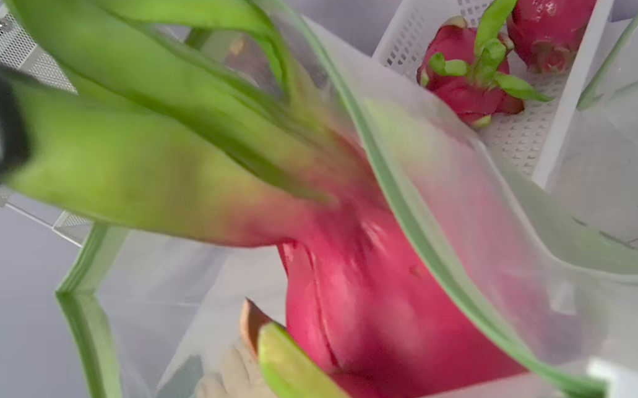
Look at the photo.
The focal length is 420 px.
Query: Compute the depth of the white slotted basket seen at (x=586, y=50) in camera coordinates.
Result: It's about 33.2cm away.
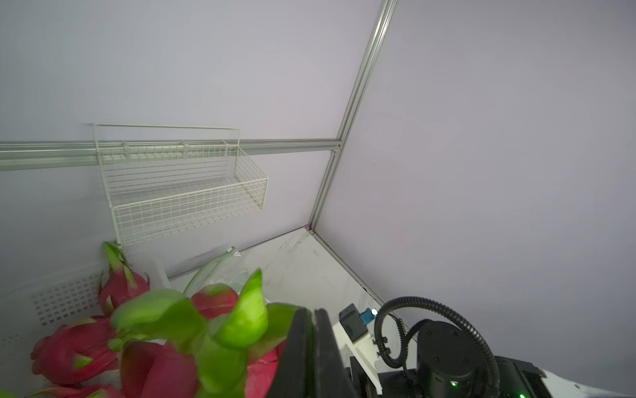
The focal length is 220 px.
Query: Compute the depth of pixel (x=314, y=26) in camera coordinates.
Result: It's about 55.7cm away.
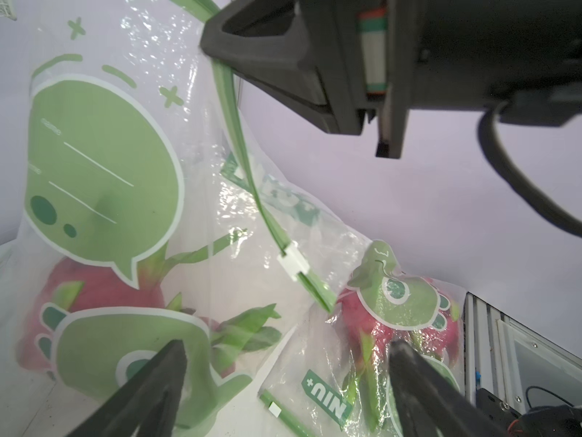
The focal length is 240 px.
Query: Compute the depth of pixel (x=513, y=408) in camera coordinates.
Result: It's about 40.1cm away.
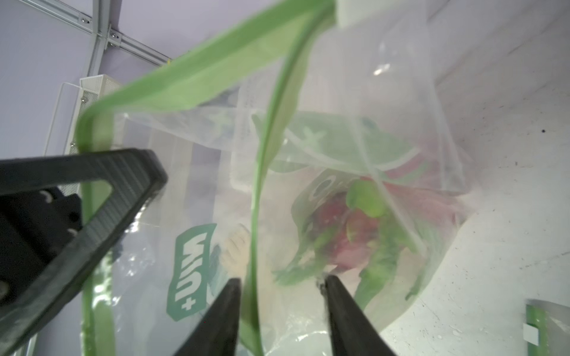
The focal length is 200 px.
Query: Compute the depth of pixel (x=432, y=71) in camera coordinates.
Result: It's about 29.0cm away.
